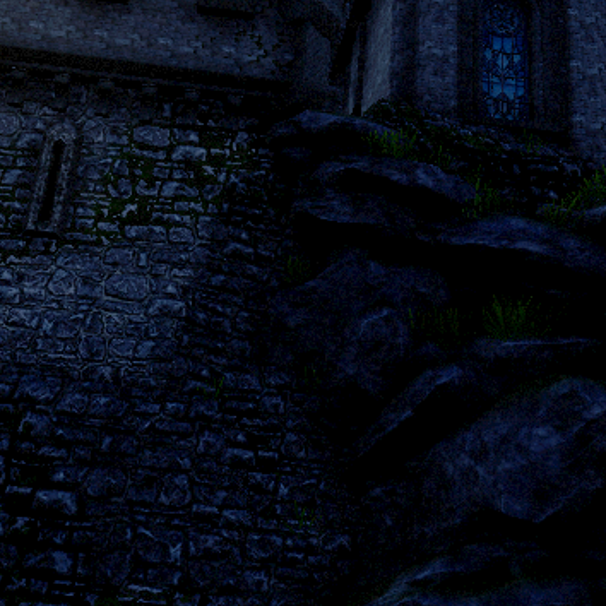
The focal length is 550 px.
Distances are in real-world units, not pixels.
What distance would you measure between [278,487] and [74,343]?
5035 mm

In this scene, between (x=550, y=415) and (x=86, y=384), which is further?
(x=86, y=384)

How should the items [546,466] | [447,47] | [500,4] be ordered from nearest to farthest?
[546,466]
[447,47]
[500,4]

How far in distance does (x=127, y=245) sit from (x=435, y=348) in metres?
6.71

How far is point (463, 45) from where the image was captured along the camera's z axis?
44.6ft

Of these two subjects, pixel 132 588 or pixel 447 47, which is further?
pixel 447 47

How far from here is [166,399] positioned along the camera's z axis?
1111 cm

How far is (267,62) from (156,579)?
36.1ft

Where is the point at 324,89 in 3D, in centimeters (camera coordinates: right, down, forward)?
(48, -510, 1280)

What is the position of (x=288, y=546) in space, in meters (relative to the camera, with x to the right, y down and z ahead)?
(-0.32, 4.40, 10.38)

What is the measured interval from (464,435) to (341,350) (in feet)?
8.62

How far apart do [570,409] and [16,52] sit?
1301cm

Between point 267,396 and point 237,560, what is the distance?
2951 mm

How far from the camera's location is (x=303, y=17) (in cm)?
1248

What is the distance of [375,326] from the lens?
34.8ft

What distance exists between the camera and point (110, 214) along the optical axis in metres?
11.7

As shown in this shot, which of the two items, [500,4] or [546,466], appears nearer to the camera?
[546,466]

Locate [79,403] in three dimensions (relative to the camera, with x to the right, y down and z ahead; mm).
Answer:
(-4432, 1960, 10628)

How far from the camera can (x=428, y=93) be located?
12986mm

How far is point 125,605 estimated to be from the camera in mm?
9860

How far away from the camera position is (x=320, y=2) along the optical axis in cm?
1270

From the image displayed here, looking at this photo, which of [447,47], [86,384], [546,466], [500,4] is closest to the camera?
[546,466]

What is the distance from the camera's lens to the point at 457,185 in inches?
442
